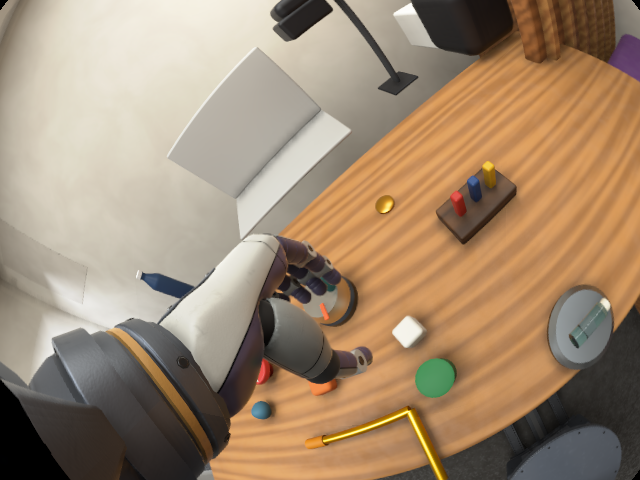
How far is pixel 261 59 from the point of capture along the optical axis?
0.53 m

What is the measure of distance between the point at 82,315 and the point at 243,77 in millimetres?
2652

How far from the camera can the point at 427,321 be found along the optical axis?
310 mm

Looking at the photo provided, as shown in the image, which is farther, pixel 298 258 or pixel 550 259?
pixel 550 259

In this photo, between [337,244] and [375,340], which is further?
[337,244]

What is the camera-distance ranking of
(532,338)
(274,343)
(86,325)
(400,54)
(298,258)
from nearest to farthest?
(274,343)
(298,258)
(532,338)
(400,54)
(86,325)

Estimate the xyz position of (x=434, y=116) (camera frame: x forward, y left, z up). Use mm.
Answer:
(444, -259, 279)

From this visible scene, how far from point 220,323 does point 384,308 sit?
33.2 centimetres

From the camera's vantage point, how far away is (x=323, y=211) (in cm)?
55.0

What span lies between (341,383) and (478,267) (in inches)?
11.27

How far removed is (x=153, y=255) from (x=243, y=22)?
4.967 feet

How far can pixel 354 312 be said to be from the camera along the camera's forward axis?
0.39 m

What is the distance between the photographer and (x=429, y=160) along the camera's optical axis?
1.358ft

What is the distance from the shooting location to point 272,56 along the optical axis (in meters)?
0.86

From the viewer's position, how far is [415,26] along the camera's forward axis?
0.49m

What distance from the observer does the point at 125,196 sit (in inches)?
40.75

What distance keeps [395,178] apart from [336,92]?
91.4 cm

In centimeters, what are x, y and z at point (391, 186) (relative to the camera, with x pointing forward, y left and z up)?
(45.1, -14.3, 10.7)

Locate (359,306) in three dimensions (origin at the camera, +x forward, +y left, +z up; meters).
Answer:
(0.393, -0.068, -0.114)

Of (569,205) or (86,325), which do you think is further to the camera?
(86,325)

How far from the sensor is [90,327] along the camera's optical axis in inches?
59.02

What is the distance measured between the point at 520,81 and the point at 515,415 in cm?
63.5

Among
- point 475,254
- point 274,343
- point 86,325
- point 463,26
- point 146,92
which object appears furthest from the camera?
point 86,325
